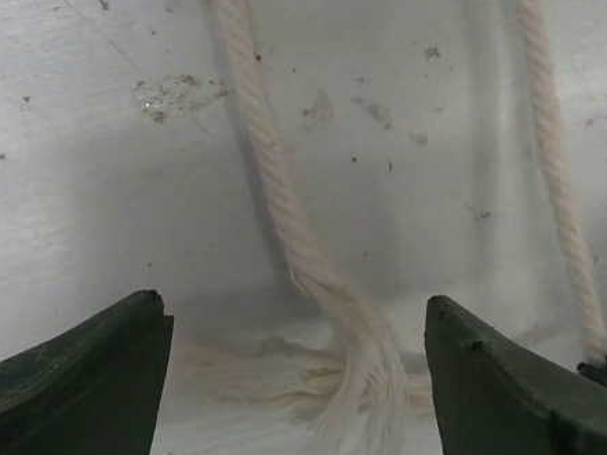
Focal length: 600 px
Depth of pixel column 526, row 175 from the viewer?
0.172 m
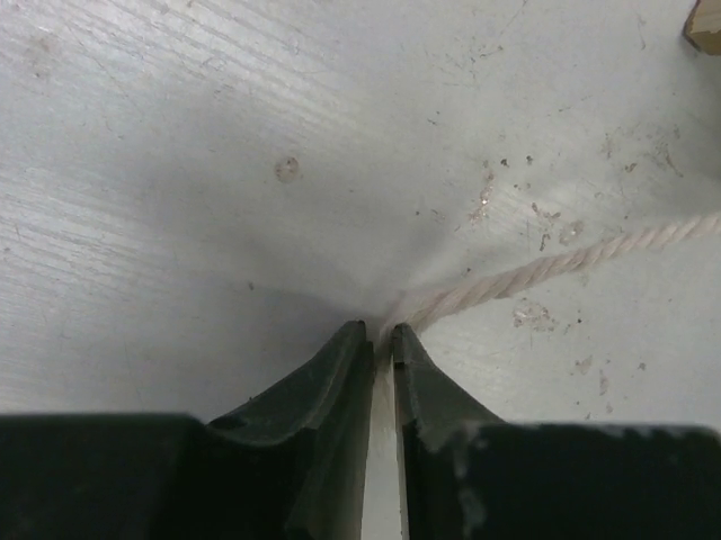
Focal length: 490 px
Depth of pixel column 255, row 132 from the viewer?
0.128 m
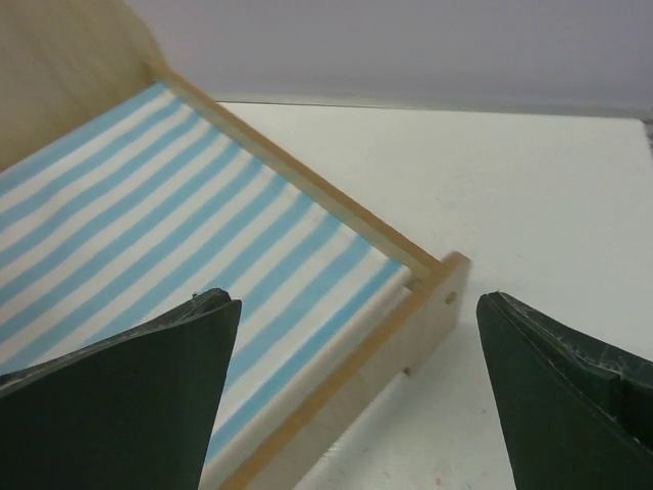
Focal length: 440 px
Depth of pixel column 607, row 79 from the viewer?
0.581 m
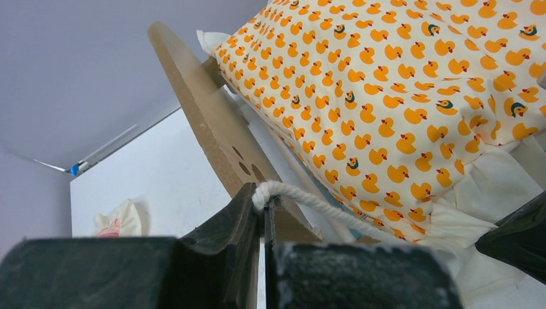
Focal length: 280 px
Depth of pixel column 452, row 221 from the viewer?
0.236 m
